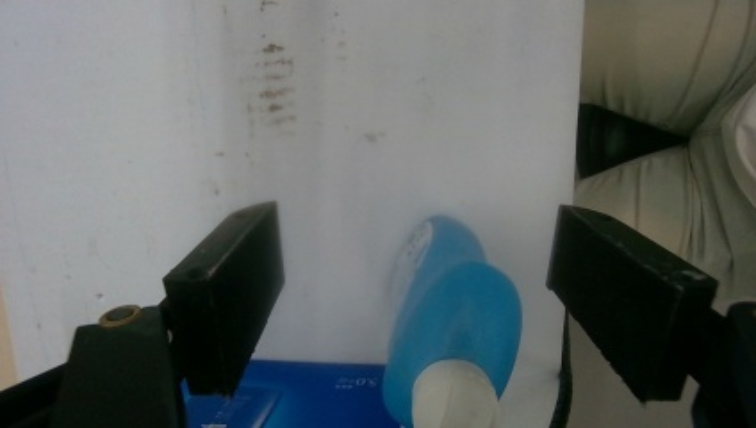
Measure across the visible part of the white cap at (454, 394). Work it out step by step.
Real size: about 3.1 cm
Endpoints: (412, 394), (494, 394)
Apparent size = 494 - 412 = 82 px
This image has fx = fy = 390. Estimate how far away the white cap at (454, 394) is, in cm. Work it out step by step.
Depth = focal length * real size / apparent size = 390 * 3.1 / 82 = 14.7 cm
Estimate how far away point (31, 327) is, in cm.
35.5
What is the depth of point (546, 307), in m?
0.327
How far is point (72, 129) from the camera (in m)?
0.322
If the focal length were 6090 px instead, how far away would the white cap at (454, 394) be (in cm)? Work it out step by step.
Depth = focal length * real size / apparent size = 6090 * 3.1 / 82 = 230.2 cm
